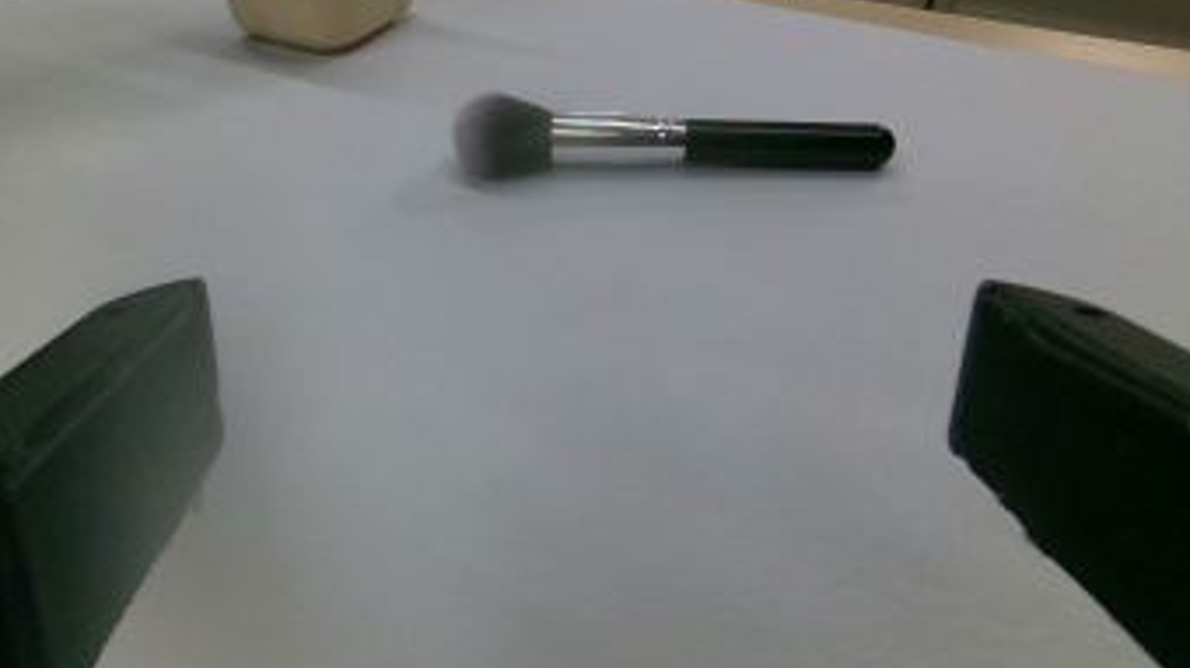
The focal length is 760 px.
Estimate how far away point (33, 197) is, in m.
0.292
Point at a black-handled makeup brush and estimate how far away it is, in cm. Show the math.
Pixel: (512, 131)
Edges: (456, 136), (890, 136)
Size in pixels = 890 - 456 = 434 px
Actual size ≈ 16.1 cm
Distance = focal length * actual size / size in pixels = 760 * 16.1 / 434 = 28.2 cm
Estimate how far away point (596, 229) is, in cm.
26.4
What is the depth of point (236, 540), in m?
0.172
